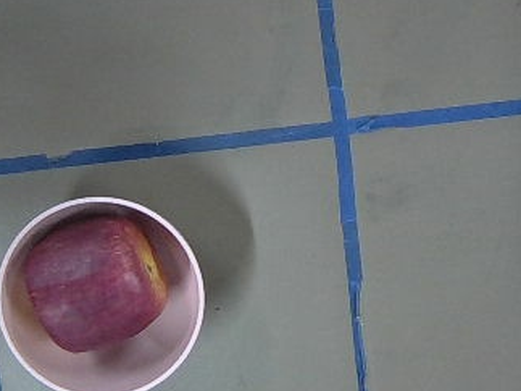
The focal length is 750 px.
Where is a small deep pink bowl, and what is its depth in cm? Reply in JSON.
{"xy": [121, 370], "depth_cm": 46.3}
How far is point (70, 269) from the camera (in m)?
0.427
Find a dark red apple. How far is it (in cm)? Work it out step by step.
Pixel: (97, 290)
Endpoints: (33, 302), (155, 261)
Span in pixels = sqrt((155 - 33)^2 + (302 - 261)^2) = 129 px
Real span ≈ 7.2 cm
Depth = focal length * real span / span in pixels = 750 * 7.2 / 129 = 41.9 cm
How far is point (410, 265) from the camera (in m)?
0.489
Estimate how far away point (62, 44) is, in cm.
47.1
